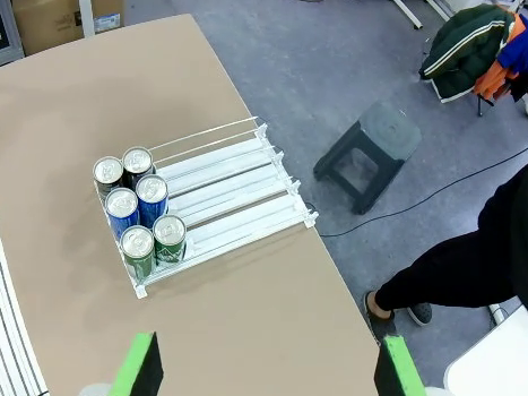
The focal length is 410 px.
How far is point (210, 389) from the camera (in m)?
0.672
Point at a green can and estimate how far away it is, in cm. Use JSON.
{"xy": [138, 239], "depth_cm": 60.0}
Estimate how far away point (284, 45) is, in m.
2.215
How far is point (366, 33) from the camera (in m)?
2.437
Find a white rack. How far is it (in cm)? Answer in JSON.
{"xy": [233, 192], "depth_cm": 81.4}
